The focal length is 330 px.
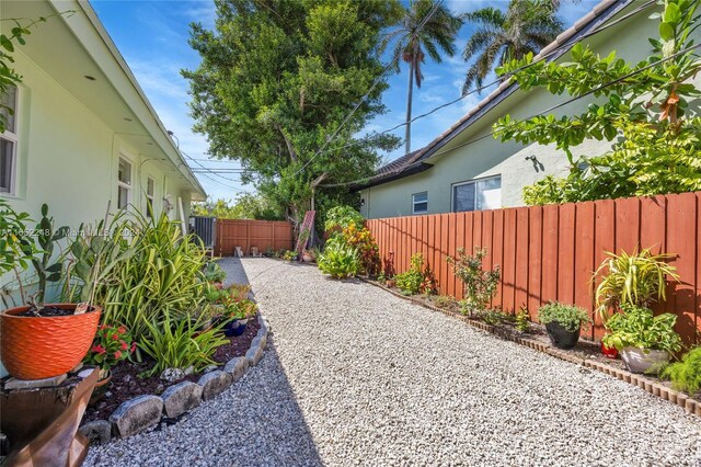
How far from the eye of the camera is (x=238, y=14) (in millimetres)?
13891

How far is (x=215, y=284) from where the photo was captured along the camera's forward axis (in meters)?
5.57

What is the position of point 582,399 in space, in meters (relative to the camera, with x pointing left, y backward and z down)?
(-1.92, -2.76, 1.37)

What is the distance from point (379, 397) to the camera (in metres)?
2.79

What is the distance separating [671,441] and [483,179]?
6387 millimetres

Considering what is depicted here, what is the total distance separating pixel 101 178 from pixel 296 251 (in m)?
9.42

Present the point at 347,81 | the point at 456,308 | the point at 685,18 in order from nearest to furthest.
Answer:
the point at 685,18, the point at 456,308, the point at 347,81

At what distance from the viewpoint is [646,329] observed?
3109mm

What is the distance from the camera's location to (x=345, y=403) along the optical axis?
2.69m

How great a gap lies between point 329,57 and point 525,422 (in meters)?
14.1

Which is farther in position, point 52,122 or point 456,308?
point 456,308

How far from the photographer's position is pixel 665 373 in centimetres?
291

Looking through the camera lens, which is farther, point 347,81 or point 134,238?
point 347,81

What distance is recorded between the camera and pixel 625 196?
438 centimetres

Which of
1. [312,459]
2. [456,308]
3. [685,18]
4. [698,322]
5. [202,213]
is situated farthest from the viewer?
[202,213]

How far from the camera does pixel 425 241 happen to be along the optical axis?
716cm

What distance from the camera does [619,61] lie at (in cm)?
427

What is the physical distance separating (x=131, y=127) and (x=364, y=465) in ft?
17.2

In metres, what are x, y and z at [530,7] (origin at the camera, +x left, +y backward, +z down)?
(-9.25, -17.09, -11.61)

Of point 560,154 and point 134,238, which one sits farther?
point 560,154

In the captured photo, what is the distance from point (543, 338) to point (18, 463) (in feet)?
15.7

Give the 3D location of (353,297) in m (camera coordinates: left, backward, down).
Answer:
(-0.06, -6.74, 1.30)

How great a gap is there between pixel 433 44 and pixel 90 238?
22740mm
